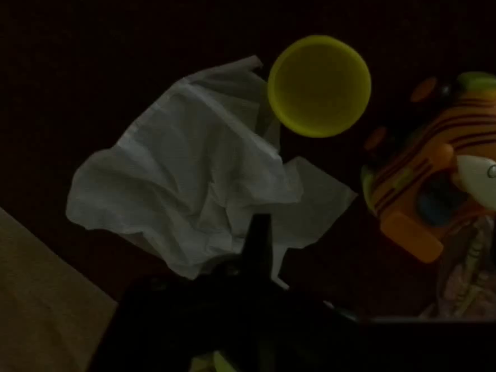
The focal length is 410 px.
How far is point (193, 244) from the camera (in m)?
0.32
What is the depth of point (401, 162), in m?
0.26
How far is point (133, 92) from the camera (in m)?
0.27
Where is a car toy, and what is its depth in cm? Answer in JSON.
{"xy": [473, 131], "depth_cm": 23.2}
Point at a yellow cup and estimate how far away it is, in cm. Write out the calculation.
Position in the image: (319, 86)
Edges: (285, 126), (353, 48)
Span in the image = sqrt((353 - 285)^2 + (126 - 48)^2) = 103 px
Real span ≈ 6.0 cm
Depth = focal length * real span / span in the image = 410 * 6.0 / 103 = 23.9 cm
